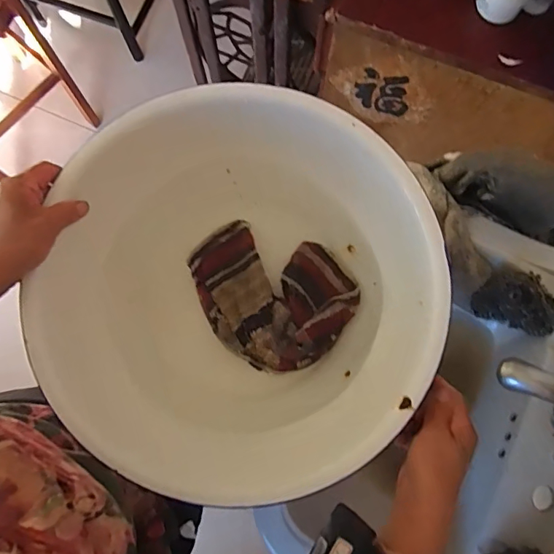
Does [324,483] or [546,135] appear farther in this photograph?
[546,135]

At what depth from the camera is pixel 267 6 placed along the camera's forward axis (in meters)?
0.82

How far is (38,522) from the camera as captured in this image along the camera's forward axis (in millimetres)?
247

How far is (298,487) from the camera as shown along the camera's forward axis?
1.293ft

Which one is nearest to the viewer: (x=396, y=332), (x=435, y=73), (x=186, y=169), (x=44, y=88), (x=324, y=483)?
(x=324, y=483)

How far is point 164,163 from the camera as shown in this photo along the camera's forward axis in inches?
20.03

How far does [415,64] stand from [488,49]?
10.2 centimetres

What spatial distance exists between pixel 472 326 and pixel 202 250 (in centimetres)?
39.5

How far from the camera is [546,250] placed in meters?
0.56

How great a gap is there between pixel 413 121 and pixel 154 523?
2.424 ft

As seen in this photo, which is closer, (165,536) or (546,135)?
(165,536)

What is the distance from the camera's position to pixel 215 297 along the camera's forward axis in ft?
1.66

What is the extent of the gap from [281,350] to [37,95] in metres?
1.14

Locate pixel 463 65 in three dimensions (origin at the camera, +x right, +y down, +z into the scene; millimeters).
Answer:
(269, -305, 658)

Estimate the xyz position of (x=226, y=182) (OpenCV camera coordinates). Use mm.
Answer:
(-60, -111, 536)

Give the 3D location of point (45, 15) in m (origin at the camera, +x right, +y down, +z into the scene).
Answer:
(-0.742, -0.837, 1.457)

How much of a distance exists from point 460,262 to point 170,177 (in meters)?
0.36

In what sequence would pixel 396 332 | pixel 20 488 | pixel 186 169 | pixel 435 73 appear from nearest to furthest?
pixel 20 488
pixel 396 332
pixel 186 169
pixel 435 73

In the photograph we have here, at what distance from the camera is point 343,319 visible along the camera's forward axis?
1.648 ft

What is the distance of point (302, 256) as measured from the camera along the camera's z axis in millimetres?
524

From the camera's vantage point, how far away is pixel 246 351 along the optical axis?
0.50 m

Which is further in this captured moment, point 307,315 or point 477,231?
point 477,231

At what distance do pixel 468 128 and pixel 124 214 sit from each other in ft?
1.95
